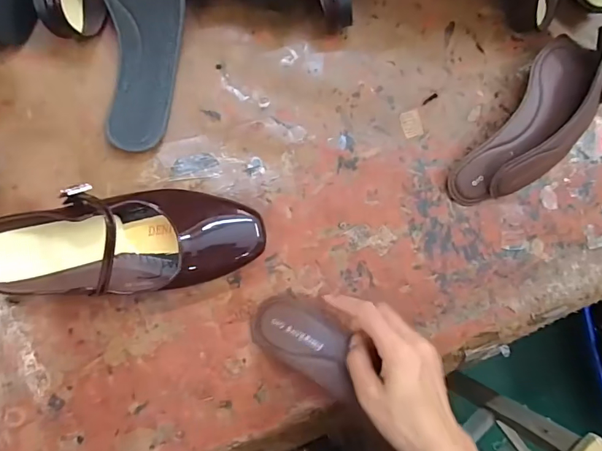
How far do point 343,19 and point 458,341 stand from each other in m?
0.334

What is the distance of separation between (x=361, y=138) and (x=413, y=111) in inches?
2.51

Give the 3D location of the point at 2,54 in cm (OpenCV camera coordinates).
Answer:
(-27.4, -15.7, 39.1)

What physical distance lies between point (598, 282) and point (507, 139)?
18.5 cm

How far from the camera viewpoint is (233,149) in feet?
1.383

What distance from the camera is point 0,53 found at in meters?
0.391

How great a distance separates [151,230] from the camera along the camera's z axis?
1.294 ft

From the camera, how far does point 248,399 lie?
394 millimetres

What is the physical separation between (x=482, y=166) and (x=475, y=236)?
0.071 m

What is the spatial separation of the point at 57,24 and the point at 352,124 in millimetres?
283

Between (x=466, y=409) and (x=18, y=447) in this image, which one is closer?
(x=18, y=447)

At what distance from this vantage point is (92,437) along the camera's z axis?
0.374 metres

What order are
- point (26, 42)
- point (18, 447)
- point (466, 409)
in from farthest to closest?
point (466, 409) → point (26, 42) → point (18, 447)

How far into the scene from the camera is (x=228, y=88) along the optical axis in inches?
16.85

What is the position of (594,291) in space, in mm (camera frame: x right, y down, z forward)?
(315, 71, 470)

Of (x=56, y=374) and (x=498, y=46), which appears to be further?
(x=498, y=46)

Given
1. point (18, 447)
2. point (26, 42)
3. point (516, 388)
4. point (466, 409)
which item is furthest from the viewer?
point (516, 388)

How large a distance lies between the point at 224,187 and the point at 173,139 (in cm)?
6.7

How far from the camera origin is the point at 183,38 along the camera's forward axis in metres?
0.419

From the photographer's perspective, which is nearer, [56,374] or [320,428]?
[56,374]

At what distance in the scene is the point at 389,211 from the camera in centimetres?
43.9

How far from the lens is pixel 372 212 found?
1.432 ft

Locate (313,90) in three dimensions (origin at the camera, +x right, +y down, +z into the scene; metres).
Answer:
(0.013, -0.137, 0.439)
